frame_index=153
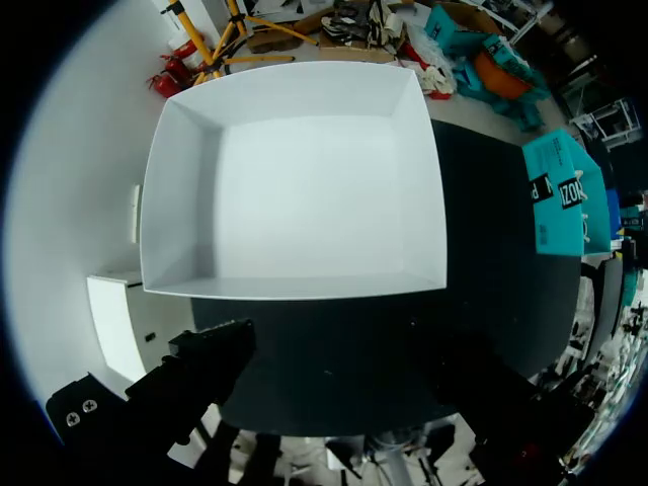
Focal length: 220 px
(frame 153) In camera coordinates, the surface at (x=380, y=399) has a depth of 13.7in.
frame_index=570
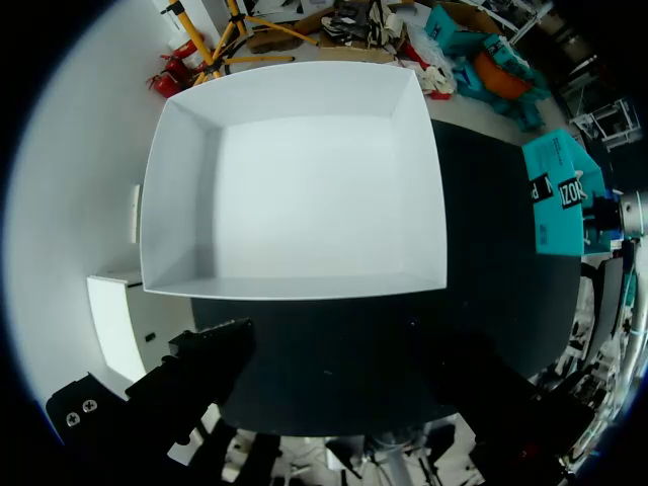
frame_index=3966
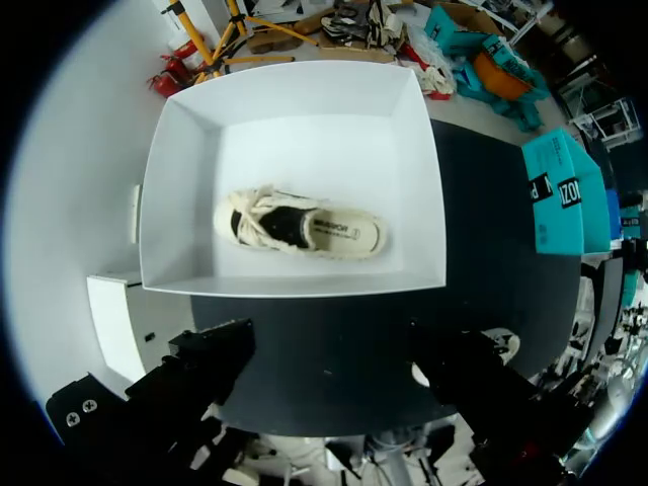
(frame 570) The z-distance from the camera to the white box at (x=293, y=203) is 13.4in.
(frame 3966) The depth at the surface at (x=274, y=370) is 13.5in.
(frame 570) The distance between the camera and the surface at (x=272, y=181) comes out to 13.4in.
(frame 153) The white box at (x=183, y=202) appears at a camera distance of 11.8in.
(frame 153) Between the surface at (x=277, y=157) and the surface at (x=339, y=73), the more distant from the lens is the surface at (x=277, y=157).
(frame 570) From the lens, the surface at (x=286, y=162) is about 13.3in away.
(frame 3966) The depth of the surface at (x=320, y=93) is 10.8in.
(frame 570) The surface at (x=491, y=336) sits 13.8in from the camera.
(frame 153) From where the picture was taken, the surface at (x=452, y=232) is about 13.6in away.
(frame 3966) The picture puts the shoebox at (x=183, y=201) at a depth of 11.8in.
